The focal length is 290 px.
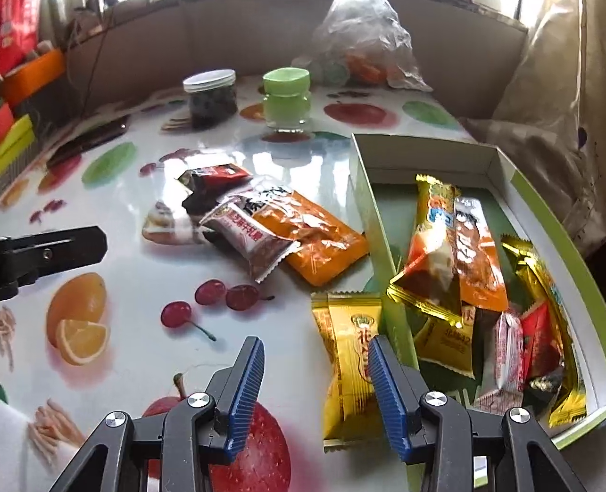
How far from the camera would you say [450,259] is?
12.2 cm

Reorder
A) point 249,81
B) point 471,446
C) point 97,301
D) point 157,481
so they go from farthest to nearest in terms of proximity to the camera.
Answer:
point 249,81, point 97,301, point 157,481, point 471,446

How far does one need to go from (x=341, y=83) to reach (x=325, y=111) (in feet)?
0.440

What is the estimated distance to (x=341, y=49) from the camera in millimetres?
392

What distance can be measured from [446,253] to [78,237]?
17.1 centimetres

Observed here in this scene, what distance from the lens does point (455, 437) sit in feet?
0.178

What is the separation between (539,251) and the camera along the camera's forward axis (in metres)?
0.175

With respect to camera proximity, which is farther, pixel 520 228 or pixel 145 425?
pixel 520 228

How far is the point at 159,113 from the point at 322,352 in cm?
45.3

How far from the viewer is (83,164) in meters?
0.310

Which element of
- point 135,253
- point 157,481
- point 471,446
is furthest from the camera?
point 135,253

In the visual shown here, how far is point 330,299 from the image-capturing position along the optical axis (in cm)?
15.1

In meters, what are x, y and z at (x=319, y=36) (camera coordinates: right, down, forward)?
(0.024, -0.347, 0.388)

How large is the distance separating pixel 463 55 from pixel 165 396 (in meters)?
0.741

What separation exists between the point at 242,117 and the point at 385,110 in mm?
194

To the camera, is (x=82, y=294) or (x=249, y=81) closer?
(x=82, y=294)

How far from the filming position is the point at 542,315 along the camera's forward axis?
0.110 m

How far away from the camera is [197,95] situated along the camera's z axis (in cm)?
31.9

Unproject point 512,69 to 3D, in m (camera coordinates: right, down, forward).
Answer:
(0.483, -0.431, 0.454)

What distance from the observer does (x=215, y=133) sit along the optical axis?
1.050 ft

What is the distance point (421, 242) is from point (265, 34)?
569mm

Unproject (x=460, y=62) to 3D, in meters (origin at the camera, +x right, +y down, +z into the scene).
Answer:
(0.341, -0.417, 0.478)

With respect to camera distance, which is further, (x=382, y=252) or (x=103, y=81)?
(x=103, y=81)
